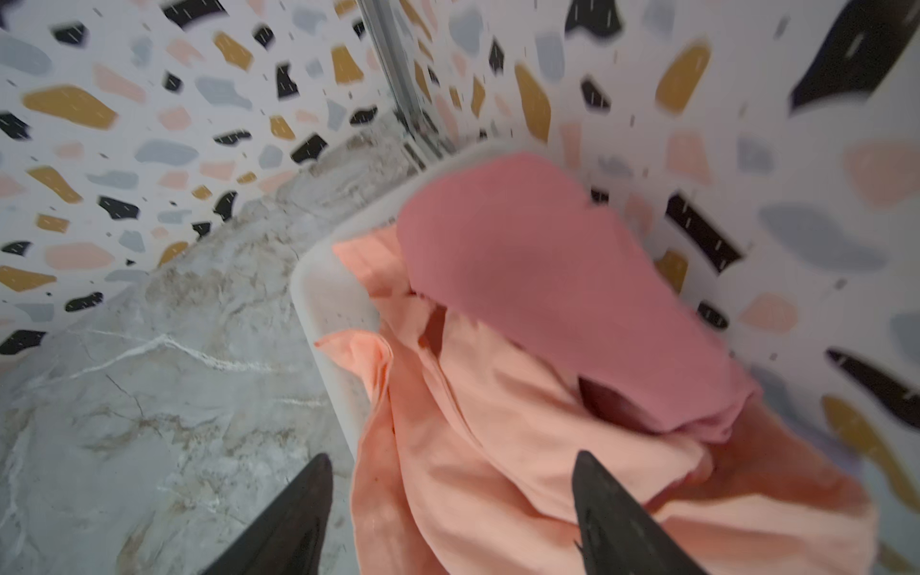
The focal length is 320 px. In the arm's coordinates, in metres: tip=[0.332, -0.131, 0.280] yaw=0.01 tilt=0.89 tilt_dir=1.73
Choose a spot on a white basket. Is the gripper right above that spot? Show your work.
White basket: pixel (333, 306)
Spot straight below the gripper: (483, 451)
Error right in the picture ≈ -0.145 m
Error up in the picture ≈ 0.117 m
Picture right, in the arm's axes = (cos(yaw), sin(yaw)) = (cos(0.01), sin(0.01)) = (1.000, 0.010)
Picture up, in the arm's axes = (-sin(yaw), cos(yaw)) = (-0.010, 1.000)
Move = error right × picture right + error up × picture up = -0.145 × (1.000, 0.010) + 0.117 × (-0.010, 1.000) = (-0.146, 0.116) m
Target = tip + move = (0.332, -0.131) + (-0.146, 0.116) = (0.186, -0.015) m
Distance to move = √((-0.146)² + 0.116²) = 0.186 m
Lined up (within 0.02 m)? 0.186 ≥ 0.02, so no
